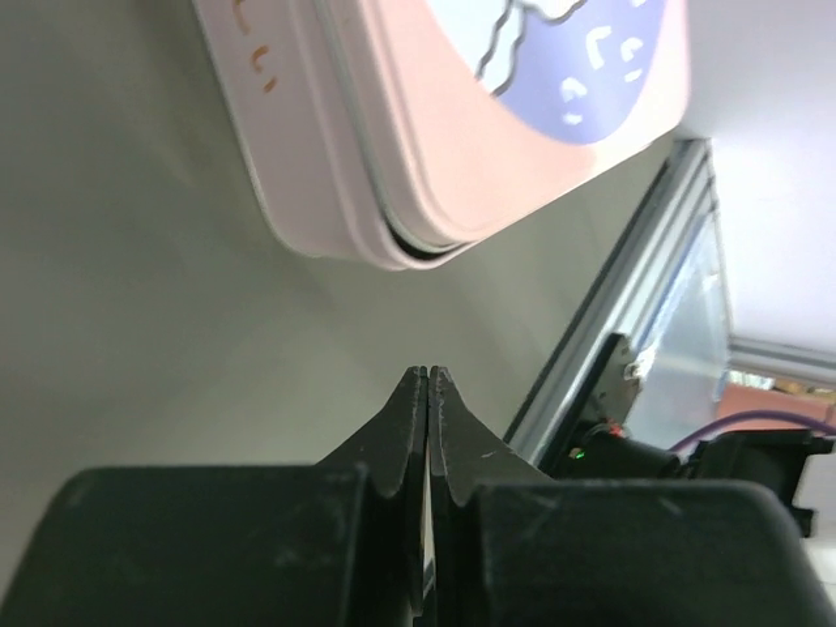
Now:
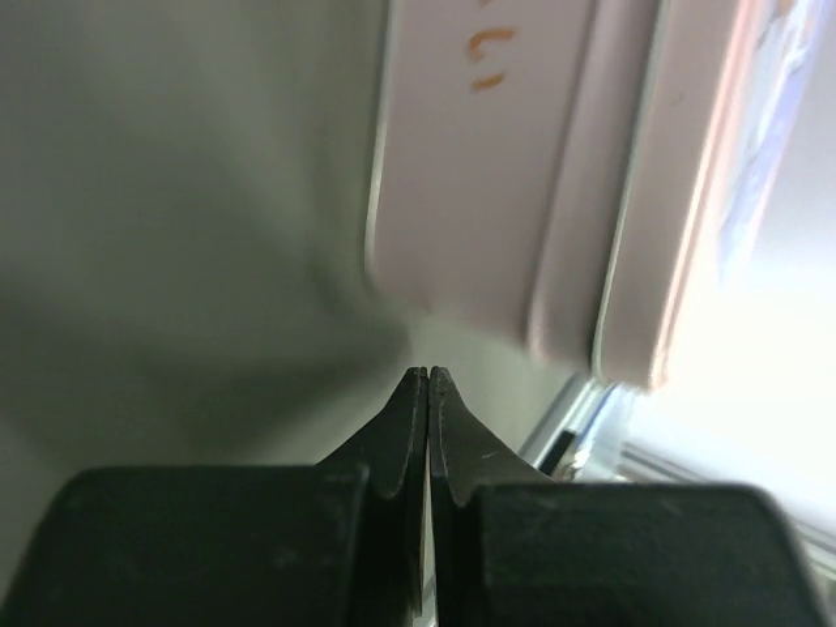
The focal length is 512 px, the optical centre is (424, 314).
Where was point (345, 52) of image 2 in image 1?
[188, 99]
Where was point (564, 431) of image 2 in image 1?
[612, 333]
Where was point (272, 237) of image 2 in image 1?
[183, 234]
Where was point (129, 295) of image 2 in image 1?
[96, 291]
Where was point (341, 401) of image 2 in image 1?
[297, 335]
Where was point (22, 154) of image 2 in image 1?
[4, 230]
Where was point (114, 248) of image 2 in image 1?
[75, 267]
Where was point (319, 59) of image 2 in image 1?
[168, 111]
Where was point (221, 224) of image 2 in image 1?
[140, 235]
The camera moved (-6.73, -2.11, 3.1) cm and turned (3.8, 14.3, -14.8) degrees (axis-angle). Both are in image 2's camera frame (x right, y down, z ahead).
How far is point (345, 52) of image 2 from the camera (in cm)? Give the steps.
Match in image 1: (188, 99)
Lens distortion: small
With the camera's turn undone = (188, 99) rotated by (-3.8, -14.3, 14.8) degrees = (93, 34)
Parallax in x = 93 - 345 = -252 px
Pixels from centre = 93 - 424 = -331 px
Depth = (focal length · move right - pixels from centre · move ahead) / parallax = (512 · (-6.73) - (-331) · 3.1) / (-252) = (-3445.76 - (-1026.1)) / (-252) = -2419.66 / (-252) = 9.6 cm
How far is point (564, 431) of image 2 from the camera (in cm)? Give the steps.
Match in image 1: (612, 333)
Lens distortion: small
With the camera's turn undone = (612, 333) rotated by (-3.8, -14.3, 14.8) degrees = (464, 394)
Parallax in x = 464 - 564 = -100 px
Pixels from centre = 464 - 424 = 40 px
Depth = (focal length · move right - pixels from centre · move ahead) / parallax = (512 · (-6.73) - 40 · 3.1) / (-100) = (-3445.76 - 124) / (-100) = -3569.76 / (-100) = 35.7 cm
